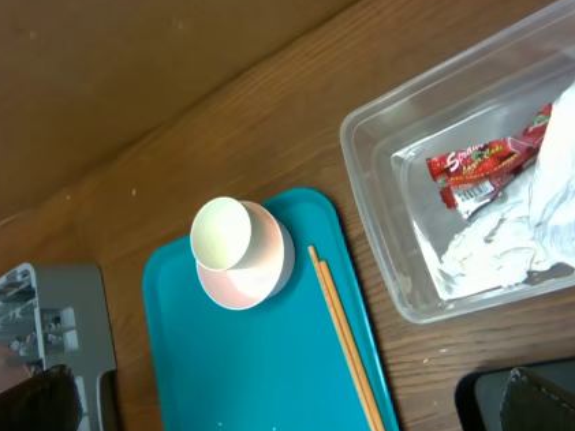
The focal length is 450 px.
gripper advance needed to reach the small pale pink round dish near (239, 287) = 0.344 metres
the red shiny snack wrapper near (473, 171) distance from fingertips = 0.337 metres
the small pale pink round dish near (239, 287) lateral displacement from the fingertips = left: 0.056 metres
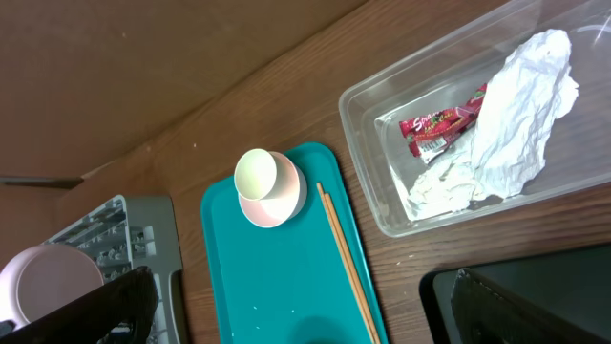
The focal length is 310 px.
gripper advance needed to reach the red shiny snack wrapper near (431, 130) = 0.295 metres
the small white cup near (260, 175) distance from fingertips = 0.367 metres
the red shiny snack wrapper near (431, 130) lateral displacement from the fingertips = right: 0.156 metres
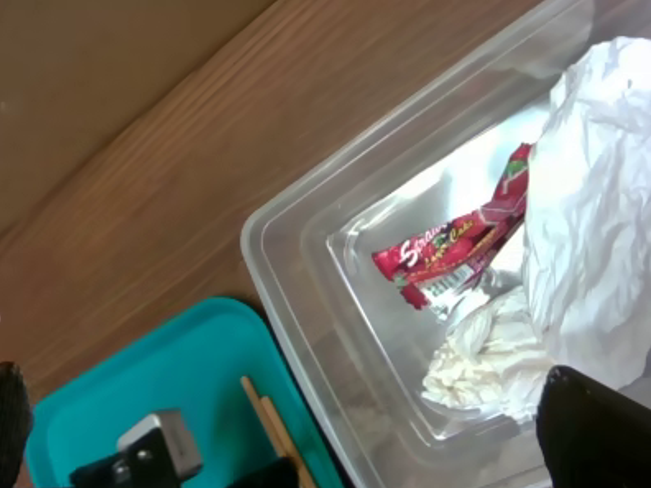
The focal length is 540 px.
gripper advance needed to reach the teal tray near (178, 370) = 0.281 metres
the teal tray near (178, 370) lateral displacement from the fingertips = left: 0.090 metres
